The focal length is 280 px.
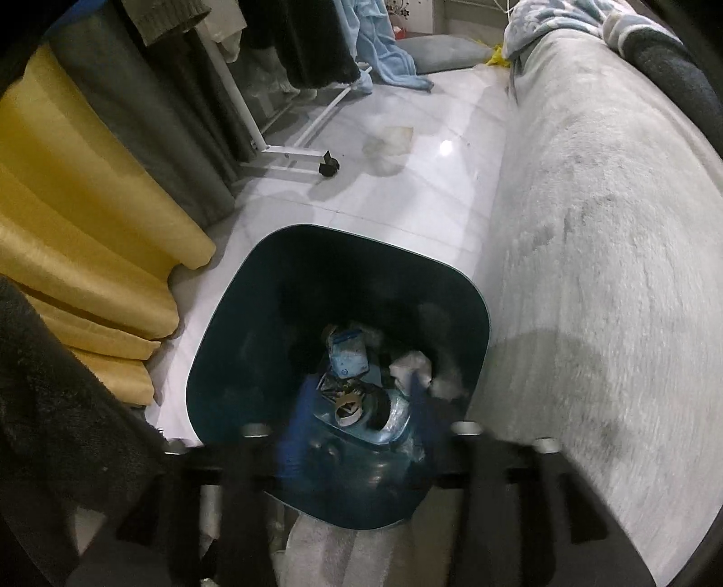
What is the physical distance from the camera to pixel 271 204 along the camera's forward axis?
63.0 cm

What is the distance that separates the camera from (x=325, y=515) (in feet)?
0.541

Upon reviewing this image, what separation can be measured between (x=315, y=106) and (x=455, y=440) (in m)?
1.011

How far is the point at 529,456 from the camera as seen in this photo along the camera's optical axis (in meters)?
0.061

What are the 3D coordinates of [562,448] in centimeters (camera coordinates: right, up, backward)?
(6.5, -4.7, -6.3)

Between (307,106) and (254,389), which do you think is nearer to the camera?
(254,389)

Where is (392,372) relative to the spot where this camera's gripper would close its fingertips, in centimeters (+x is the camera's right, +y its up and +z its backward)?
(4.9, -7.3, -30.7)

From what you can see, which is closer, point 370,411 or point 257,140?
point 370,411

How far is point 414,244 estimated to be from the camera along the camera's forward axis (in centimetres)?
54.2

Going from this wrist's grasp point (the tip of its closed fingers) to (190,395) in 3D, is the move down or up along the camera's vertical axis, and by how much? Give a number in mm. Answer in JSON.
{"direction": "down", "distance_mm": 44}

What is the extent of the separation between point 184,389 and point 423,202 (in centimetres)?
68.4

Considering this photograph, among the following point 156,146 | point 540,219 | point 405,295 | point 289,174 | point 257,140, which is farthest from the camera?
point 289,174

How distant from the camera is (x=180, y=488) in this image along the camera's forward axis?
0.154ft

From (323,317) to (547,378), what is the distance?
358 millimetres

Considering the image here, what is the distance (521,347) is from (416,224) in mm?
473

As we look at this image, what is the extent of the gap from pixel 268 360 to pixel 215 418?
0.113 meters

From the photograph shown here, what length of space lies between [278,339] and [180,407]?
401mm

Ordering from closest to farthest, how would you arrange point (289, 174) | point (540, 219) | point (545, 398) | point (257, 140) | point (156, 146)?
point (545, 398) < point (540, 219) < point (156, 146) < point (257, 140) < point (289, 174)

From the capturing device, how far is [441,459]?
6.7 centimetres

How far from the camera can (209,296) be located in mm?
573

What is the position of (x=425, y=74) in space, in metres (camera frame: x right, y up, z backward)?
(0.251, 0.903, -0.787)

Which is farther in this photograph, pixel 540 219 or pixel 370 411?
pixel 370 411

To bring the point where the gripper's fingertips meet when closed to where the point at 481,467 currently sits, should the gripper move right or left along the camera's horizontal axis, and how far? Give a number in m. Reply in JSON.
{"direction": "right", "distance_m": 0.031}

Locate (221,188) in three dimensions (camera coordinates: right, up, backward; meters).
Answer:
(-0.339, 0.280, -0.569)

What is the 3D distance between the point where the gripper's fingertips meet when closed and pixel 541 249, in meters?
0.126

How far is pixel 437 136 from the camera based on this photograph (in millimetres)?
645

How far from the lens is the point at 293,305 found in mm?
339
